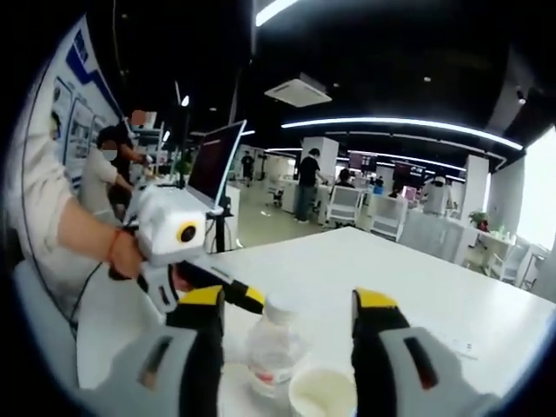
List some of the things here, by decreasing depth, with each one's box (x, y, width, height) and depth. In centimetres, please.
white office chair: [265, 177, 18, 30], 490.6 cm
white office chair: [326, 186, 37, 37], 271.7 cm
computer monitor: [393, 162, 33, 26], 264.2 cm
white office chair: [369, 196, 39, 46], 215.9 cm
computer monitor: [188, 121, 58, 87], 50.6 cm
clear plastic bottle: [247, 293, 61, 105], 11.7 cm

